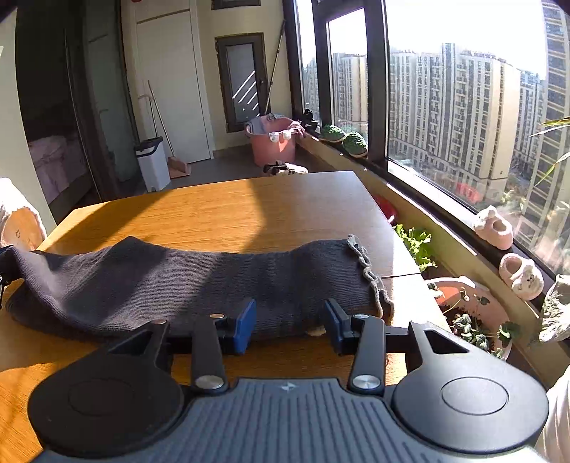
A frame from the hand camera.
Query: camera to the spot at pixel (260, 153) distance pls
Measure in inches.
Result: 81.0 in
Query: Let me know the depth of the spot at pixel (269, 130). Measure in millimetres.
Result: 2198 mm
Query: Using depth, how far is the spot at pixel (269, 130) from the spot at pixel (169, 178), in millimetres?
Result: 962 mm
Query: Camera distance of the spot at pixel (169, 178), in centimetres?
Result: 206.0 cm
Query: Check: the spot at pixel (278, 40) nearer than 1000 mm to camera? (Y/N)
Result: N
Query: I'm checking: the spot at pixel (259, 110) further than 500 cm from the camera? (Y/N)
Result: N
